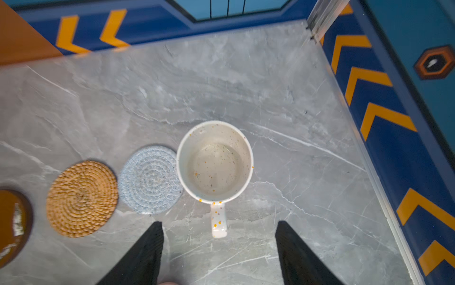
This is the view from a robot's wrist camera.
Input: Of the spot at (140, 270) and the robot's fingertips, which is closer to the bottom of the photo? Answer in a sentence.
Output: The spot at (140, 270) is closer to the bottom edge than the robot's fingertips.
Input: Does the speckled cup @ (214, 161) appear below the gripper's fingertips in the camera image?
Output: No.
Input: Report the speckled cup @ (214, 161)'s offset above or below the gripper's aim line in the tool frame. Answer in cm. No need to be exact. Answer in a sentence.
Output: It's 7 cm down in the gripper's frame.
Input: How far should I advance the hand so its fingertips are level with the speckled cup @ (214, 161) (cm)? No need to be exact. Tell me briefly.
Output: Something like 16 cm.
